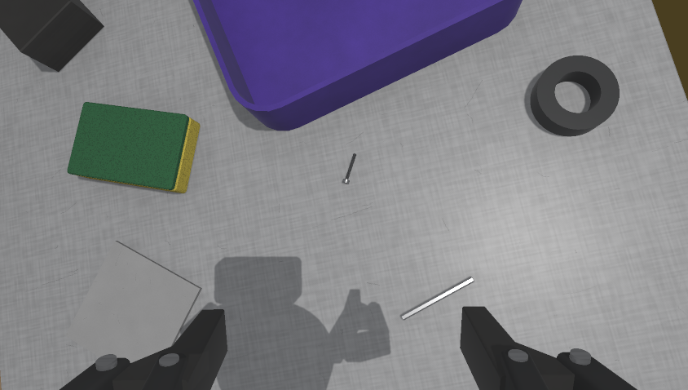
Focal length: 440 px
distance from camera to the bolt @ (349, 170) (millimeters)? Just the number.
354
what is distance of the tile @ (132, 307) to the camera
Use millimeters. Just the number.
366
Depth to pixel (465, 227), please. Use millimeters. Just the number.
338
What distance separates pixel (663, 74) from the block @ (48, 28) (millimeters)? Just the number.
502
distance from camera to the sponge @ (134, 147) (millimeters)? Just the number.
361
